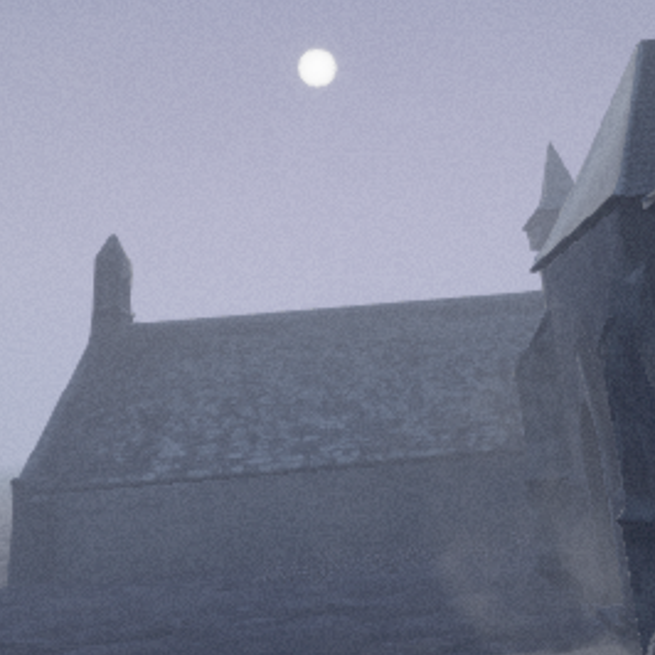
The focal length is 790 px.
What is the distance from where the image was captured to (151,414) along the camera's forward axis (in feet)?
102

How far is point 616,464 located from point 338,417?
49.1 feet

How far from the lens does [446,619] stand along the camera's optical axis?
18.3 m

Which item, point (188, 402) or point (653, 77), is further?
point (188, 402)

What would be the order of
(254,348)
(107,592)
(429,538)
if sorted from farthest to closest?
(254,348)
(429,538)
(107,592)

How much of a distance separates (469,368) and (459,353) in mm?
1015

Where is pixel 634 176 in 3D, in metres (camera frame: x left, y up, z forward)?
(-5.80, 2.90, 14.38)

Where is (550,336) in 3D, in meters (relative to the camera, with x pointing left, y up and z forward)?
(-5.69, -0.08, 20.23)

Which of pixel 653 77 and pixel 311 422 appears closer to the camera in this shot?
pixel 653 77

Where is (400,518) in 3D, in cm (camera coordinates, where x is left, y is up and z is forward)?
(-250, -606, 2810)

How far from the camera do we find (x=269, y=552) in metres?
28.3

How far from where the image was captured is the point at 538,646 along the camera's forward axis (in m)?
15.6

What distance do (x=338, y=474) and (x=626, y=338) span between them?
54.9ft

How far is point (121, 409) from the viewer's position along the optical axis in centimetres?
3162

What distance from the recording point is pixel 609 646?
15.2m

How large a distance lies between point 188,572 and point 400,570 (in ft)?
24.2

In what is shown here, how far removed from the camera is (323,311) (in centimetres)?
3544

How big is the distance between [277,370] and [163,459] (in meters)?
5.63

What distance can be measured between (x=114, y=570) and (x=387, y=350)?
12528mm

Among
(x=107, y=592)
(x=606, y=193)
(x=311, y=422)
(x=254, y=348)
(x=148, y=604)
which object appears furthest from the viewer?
(x=254, y=348)

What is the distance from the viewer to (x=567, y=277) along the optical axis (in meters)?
18.0

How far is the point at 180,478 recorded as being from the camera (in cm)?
2856

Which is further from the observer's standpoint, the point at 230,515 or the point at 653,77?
the point at 230,515
